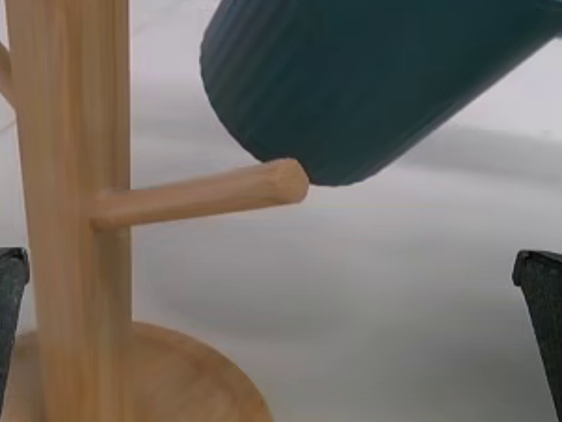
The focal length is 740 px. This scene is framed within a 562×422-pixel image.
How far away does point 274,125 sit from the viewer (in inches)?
8.40

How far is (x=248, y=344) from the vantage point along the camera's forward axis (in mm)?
313

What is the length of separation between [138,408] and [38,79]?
0.136 meters

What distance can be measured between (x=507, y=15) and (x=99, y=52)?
0.299 ft

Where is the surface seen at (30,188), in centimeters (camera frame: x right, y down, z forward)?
(-6.5, -0.6, 18.5)

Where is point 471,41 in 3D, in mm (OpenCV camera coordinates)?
(43, -39, 172)

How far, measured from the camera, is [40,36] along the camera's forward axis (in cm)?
16.3

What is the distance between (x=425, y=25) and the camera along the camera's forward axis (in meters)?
0.170

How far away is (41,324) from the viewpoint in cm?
20.6

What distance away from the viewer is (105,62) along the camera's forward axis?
0.169 metres

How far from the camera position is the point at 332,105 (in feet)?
0.648

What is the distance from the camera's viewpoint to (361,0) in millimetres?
172

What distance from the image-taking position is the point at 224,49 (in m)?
0.214

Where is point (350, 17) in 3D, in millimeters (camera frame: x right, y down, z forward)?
(16, -46, 177)
